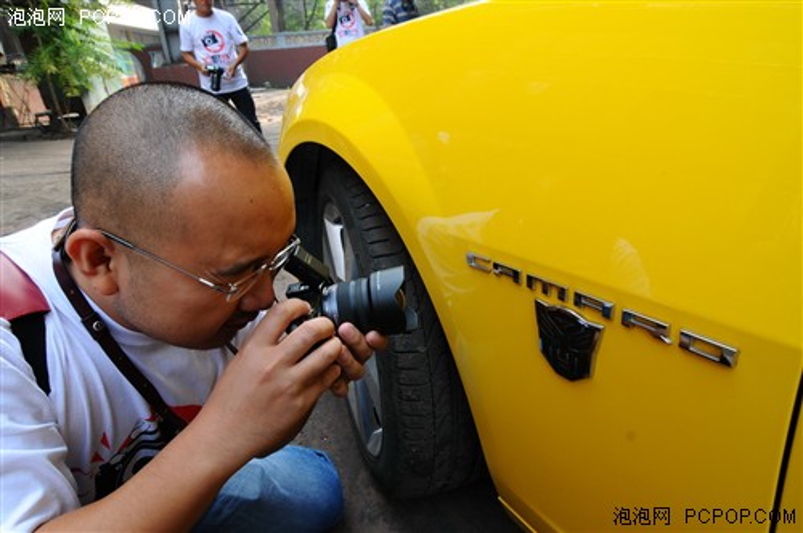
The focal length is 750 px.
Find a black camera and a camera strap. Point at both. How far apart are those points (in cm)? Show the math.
Black camera: pixel (352, 296), depth: about 72.9 cm
Camera strap: pixel (113, 345), depth: about 76.0 cm
Difference in the image plane: about 25.1 cm
Depth difference = 76.0 - 72.9 = 3.1 cm
Distance = sqrt(difference in the image plane^2 + depth difference^2) = sqrt(25.1^2 + 3.1^2) = 25.3 cm
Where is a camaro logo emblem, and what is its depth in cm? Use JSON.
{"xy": [575, 323], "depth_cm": 70.5}
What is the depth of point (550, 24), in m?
0.714
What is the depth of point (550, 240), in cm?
70.9
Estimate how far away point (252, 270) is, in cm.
73.3
